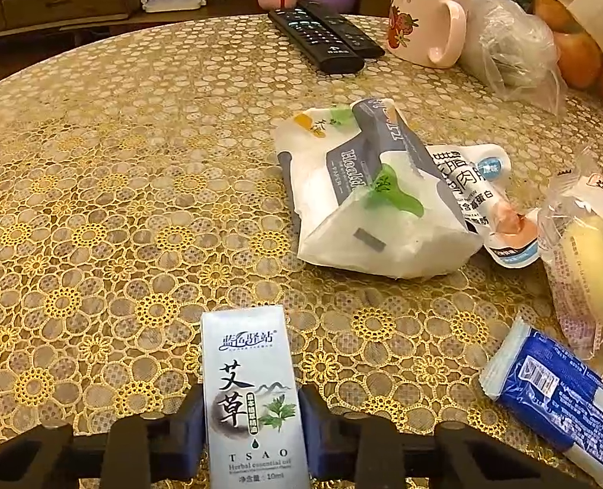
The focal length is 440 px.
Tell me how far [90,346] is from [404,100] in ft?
1.002

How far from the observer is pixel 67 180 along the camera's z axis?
25.4 centimetres

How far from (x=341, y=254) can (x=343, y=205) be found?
2.2cm

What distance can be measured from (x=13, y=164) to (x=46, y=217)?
3.07 inches

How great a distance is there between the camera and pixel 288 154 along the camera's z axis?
0.256 metres

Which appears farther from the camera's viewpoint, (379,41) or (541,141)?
(379,41)

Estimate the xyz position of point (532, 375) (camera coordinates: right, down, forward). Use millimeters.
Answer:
(102, 54, 169)

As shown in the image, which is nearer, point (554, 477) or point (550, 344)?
point (554, 477)

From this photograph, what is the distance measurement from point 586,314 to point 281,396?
0.158m

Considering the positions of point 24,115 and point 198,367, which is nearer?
point 198,367

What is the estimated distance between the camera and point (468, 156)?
278 millimetres

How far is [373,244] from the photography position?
194mm

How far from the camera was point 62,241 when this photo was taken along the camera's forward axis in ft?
0.712

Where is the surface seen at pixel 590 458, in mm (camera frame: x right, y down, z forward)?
(125, 85, 142)

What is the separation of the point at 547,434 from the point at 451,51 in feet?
1.152

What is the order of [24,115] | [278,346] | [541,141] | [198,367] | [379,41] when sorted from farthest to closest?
1. [379,41]
2. [541,141]
3. [24,115]
4. [198,367]
5. [278,346]

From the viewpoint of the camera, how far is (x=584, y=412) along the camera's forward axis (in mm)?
155

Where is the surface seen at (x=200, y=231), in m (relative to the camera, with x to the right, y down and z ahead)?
(-0.053, -0.007, 0.229)

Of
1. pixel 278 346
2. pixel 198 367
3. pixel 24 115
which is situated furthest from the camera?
pixel 24 115

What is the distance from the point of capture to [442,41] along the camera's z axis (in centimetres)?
38.9

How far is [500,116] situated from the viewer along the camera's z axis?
1.194ft

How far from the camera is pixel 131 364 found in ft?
0.564

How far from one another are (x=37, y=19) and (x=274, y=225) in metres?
1.806
